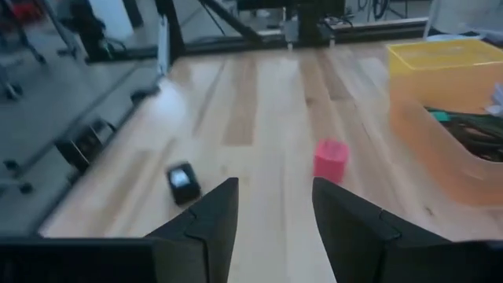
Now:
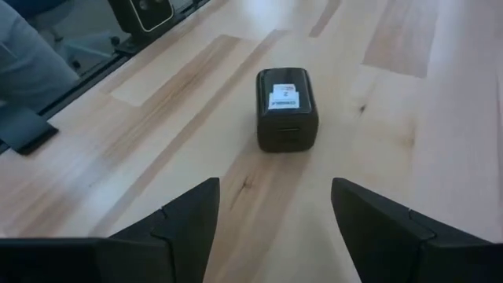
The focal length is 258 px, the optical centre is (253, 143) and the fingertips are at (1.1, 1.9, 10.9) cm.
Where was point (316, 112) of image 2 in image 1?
[196, 181]
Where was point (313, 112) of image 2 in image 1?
[195, 181]
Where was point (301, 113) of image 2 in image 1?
[190, 184]
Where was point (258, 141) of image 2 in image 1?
[175, 201]
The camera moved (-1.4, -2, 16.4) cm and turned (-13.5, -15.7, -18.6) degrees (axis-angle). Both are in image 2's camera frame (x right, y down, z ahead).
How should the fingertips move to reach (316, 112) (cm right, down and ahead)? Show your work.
Same point in image 1: (196, 181)
Lens distortion: small
With the camera's turn undone = (196, 181) rotated by (13.5, 15.7, 18.6) degrees = (268, 112)
Shift in x = 268 - 316 = -48 px
Pixels from centre = 268 - 253 = 15 px
Depth = (focal length × move right - pixels from centre × move ahead) / shift = (258 × (-1.4) - 15 × 16.4) / (-48) = (-361.2 - 246) / (-48) = -607.2 / (-48) = 12.7 cm
Right of the camera = (x - centre x) × depth / focal length = (316 - 253) × 12.7 / 258 = 3.1 cm
Down from the camera = (y - centre y) × depth / focal length = (112 - 143) × 12.7 / 258 = -1.5 cm
Offset = (right, down, depth) - fingertips = (3.1, -1.5, 12.7) - (1.1, 1.9, 10.9) = (2.0, -3.4, 1.8) cm
Between the fingers? no
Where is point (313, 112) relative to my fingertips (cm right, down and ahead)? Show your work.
Same point in image 1: (195, 181)
Lens distortion: small
With the camera's turn undone = (195, 181) rotated by (13.5, 15.7, 18.6) degrees = (267, 112)
Shift in x = 267 - 313 = -46 px
Pixels from centre = 267 - 253 = 14 px
Depth = (focal length × move right - pixels from centre × move ahead) / shift = (258 × (-1.4) - 14 × 16.4) / (-46) = (-361.2 - 229.6) / (-46) = -590.8 / (-46) = 12.8 cm
Right of the camera = (x - centre x) × depth / focal length = (313 - 253) × 12.8 / 258 = 3.0 cm
Down from the camera = (y - centre y) × depth / focal length = (112 - 143) × 12.8 / 258 = -1.5 cm
Offset = (right, down, depth) - fingertips = (3.0, -1.5, 12.8) - (1.1, 1.9, 10.9) = (1.9, -3.4, 1.9) cm
Between the fingers? no
